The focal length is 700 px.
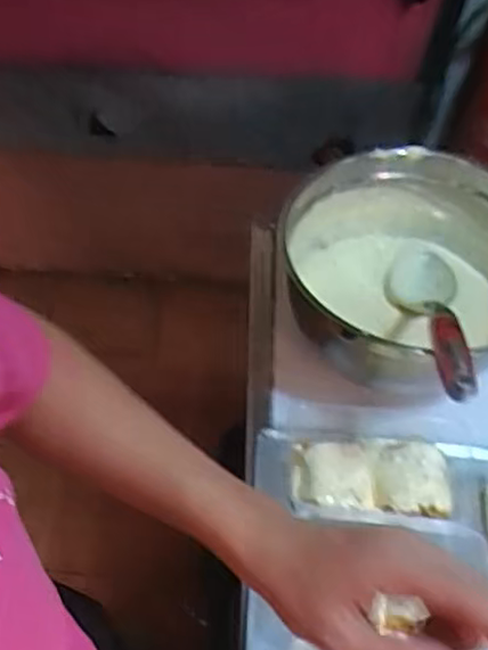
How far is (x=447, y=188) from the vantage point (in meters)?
0.811

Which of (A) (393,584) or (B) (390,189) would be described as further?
(B) (390,189)

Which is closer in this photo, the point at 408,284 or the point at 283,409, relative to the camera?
the point at 283,409

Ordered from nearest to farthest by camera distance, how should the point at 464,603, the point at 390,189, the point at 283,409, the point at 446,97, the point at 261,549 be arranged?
the point at 464,603, the point at 261,549, the point at 283,409, the point at 390,189, the point at 446,97

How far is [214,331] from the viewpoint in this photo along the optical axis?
193.0 centimetres

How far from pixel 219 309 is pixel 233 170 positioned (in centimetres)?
37.9

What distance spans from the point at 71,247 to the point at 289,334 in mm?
1354

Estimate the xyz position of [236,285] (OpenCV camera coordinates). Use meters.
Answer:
(-0.030, -0.104, 2.055)

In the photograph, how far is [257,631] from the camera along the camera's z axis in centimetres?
62.4

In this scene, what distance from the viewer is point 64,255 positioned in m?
2.049

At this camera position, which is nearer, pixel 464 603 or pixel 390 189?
pixel 464 603

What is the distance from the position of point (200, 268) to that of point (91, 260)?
31.5cm

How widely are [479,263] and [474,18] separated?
37.31 inches

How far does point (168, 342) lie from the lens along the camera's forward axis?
6.353 ft

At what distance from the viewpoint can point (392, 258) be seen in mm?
847

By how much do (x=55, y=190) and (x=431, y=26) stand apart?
94.8 cm

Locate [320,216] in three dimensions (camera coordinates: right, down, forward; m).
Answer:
(0.079, -0.113, 0.819)

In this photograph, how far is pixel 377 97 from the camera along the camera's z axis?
5.201ft

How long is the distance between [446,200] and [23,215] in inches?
56.34

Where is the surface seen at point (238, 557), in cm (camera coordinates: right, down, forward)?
(-0.3, 13.3, 39.2)

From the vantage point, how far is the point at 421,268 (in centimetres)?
84.3

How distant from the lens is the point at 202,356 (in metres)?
1.944

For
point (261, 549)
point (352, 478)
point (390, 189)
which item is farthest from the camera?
point (390, 189)
